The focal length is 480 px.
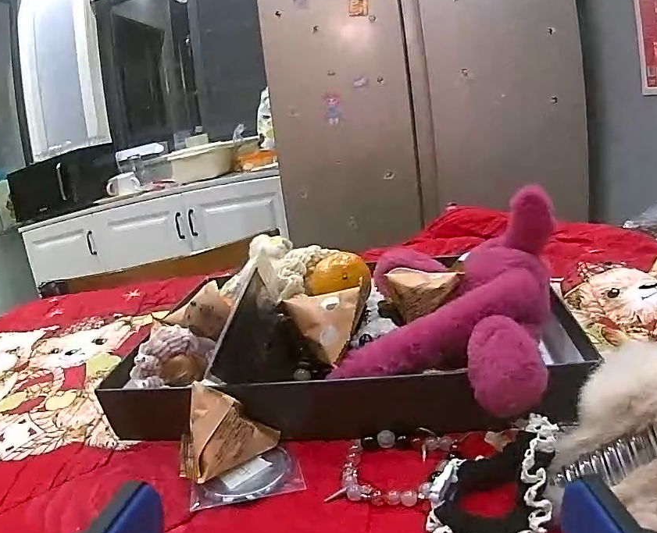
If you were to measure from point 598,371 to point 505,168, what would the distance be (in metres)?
1.19

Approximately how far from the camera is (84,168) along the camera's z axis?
1907 millimetres

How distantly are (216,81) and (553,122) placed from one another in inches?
61.69

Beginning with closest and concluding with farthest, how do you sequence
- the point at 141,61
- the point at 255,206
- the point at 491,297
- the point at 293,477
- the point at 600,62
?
the point at 293,477 < the point at 491,297 < the point at 600,62 < the point at 255,206 < the point at 141,61

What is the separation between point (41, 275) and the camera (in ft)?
6.54

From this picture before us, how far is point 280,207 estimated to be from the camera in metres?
1.81

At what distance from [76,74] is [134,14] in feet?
1.39

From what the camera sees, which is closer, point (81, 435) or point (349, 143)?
point (81, 435)

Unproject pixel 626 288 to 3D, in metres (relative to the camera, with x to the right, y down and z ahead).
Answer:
(0.261, 0.011, 0.365)

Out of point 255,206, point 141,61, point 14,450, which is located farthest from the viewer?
point 141,61

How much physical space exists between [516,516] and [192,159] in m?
1.91

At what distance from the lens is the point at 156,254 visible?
1908 mm

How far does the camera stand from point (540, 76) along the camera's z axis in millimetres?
1184

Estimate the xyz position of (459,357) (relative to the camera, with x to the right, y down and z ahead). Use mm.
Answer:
(71, 49, 251)

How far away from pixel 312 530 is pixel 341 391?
78 millimetres

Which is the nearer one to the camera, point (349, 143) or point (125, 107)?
point (349, 143)

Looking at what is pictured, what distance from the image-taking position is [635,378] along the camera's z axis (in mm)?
173

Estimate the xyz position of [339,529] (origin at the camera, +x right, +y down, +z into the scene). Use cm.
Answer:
(0.4, 12.0, 19.7)

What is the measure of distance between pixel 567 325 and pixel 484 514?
158 millimetres

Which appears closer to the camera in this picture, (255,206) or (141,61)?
(255,206)

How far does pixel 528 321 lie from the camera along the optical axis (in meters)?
0.27

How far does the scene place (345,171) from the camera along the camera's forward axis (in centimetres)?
134.6

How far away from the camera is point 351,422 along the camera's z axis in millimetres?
258
